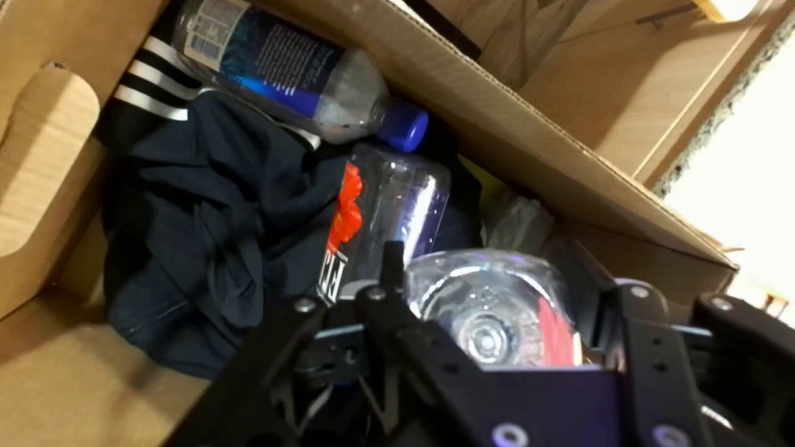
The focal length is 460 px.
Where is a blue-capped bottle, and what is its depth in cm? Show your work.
Pixel: (279, 74)
Opposite edges: (175, 24), (424, 128)
Size in pixels = √((424 - 175)² + (128 - 24)²) = 270 px
Physical size ≈ 18.0 cm
Distance = focal length · physical size / size in pixels = 460 · 18.0 / 270 = 30.7 cm
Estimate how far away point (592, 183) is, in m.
0.286
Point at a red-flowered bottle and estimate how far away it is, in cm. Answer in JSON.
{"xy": [397, 198], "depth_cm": 29.5}
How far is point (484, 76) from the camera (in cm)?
21.8
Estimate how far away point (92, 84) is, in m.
0.273
